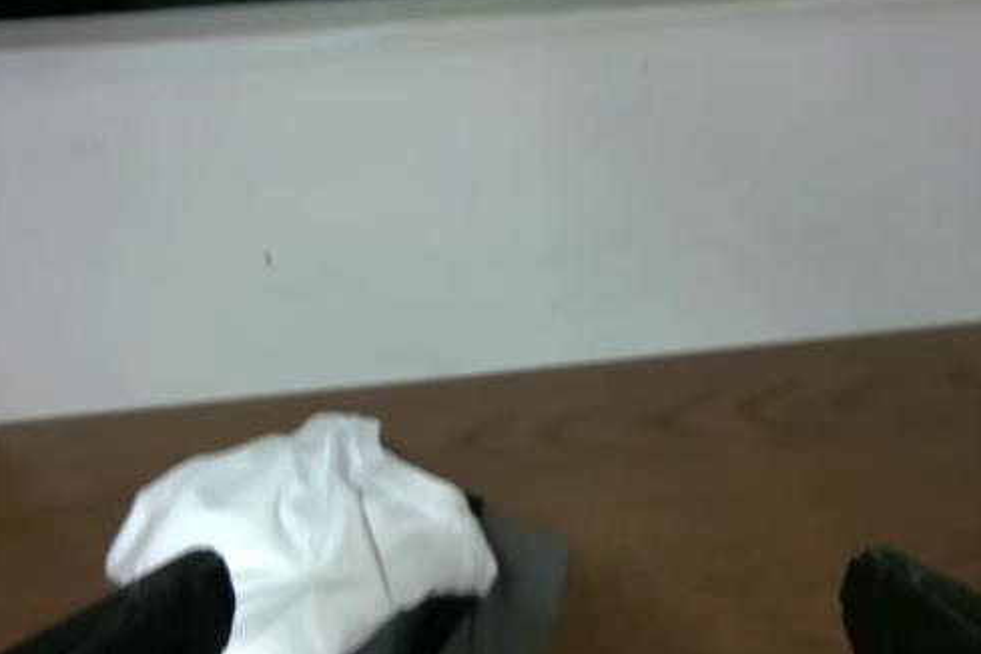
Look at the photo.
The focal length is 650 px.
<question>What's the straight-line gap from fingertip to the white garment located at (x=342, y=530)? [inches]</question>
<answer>About 13.0 in</answer>
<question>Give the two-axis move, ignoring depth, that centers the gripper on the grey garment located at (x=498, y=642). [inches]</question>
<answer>Left: 1.2 in, down: 12.6 in</answer>
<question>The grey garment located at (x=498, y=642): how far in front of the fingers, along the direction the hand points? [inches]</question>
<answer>About 10.0 in</answer>
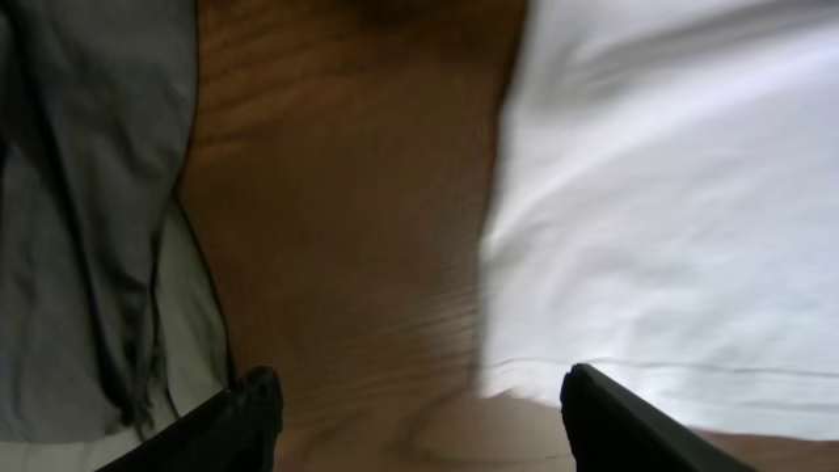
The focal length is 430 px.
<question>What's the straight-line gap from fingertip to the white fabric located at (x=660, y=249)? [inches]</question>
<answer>About 7.3 in</answer>
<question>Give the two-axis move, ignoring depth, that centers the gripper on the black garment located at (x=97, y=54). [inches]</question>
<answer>Left: 6.5 in, up: 2.4 in</answer>
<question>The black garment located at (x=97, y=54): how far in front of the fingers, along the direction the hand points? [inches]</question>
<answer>About 6.4 in</answer>
